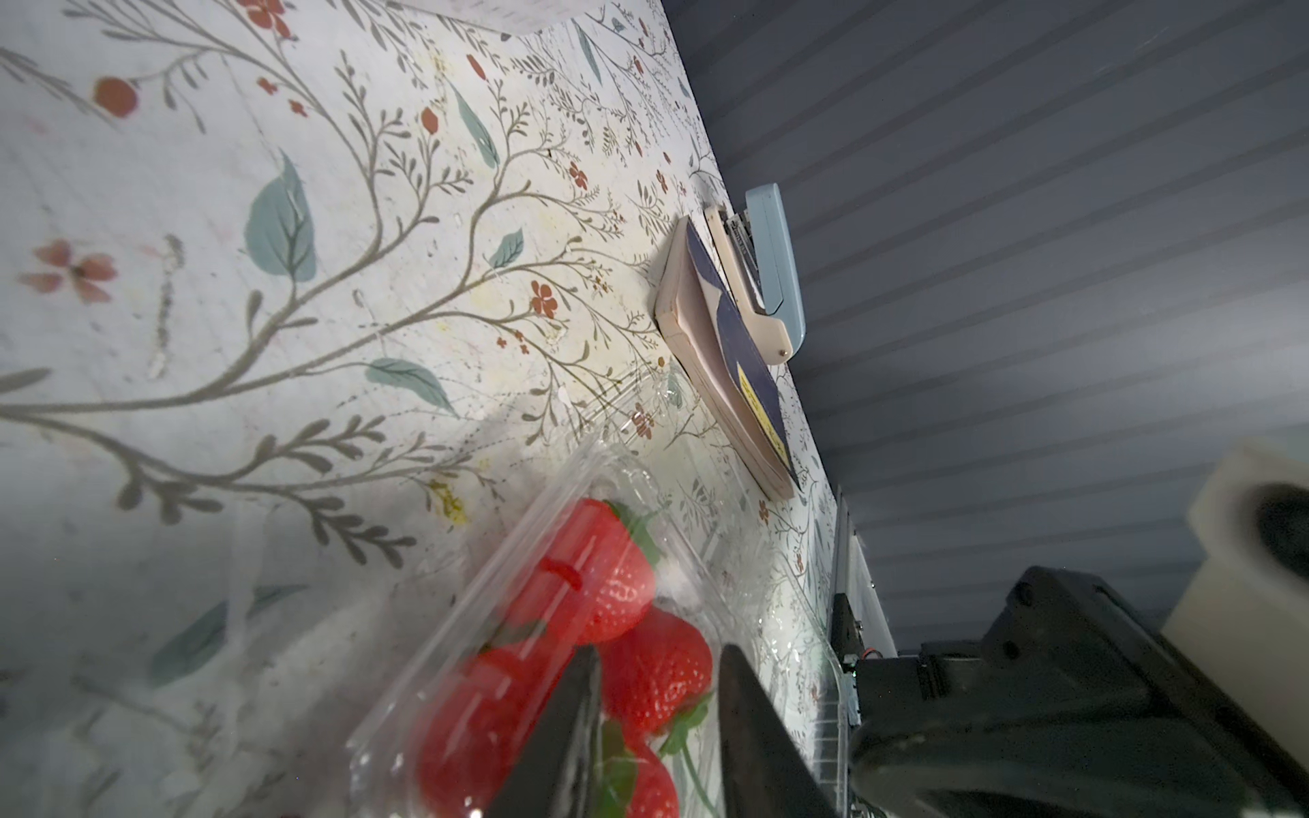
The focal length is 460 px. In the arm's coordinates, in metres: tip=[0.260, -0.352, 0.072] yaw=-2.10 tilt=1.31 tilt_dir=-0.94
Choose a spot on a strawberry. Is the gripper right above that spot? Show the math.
Strawberry: at (656, 666)
Spot straight below the gripper: (475, 687)
Gap right in the picture ≈ 0.027 m
Gap up in the picture ≈ 0.005 m
Picture right, in the arm's axes = (cos(yaw), sin(yaw)) = (cos(-2.10), sin(-2.10)) = (-0.505, -0.863)
Picture up, in the arm's axes = (-sin(yaw), cos(yaw)) = (0.863, -0.505)
Move = gap right * picture right + gap up * picture up = 0.027 * (-0.505, -0.863) + 0.005 * (0.863, -0.505) = (-0.009, -0.026) m
New position = tip + move = (0.260, -0.352) + (-0.009, -0.026) = (0.251, -0.378) m
Distance to move = sqrt((-0.009)^2 + (-0.026)^2) = 0.028 m
Lined up (within 0.02 m)? 0.028 >= 0.02, so no
